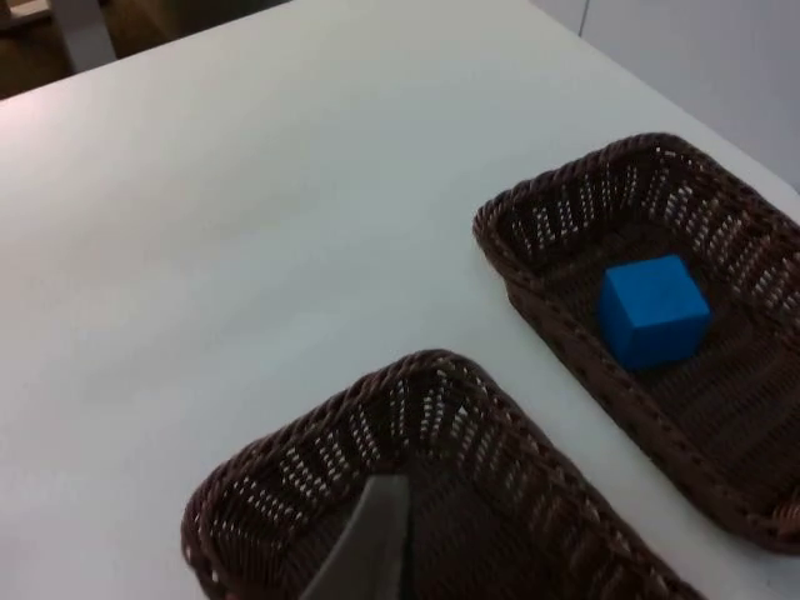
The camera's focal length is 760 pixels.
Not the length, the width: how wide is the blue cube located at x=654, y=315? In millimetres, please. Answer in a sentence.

The physical width of the blue cube located at x=654, y=315 comes out to 67 millimetres.

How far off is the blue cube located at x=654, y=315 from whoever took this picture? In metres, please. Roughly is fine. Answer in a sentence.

In this image, the depth of the blue cube located at x=654, y=315 is roughly 0.47 metres.

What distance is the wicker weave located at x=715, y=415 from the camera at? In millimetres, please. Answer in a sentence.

The distance between the lens and the wicker weave located at x=715, y=415 is 493 millimetres.

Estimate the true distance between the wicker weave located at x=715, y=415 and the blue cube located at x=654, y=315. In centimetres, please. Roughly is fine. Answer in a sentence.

The distance separating the wicker weave located at x=715, y=415 and the blue cube located at x=654, y=315 is roughly 8 centimetres.

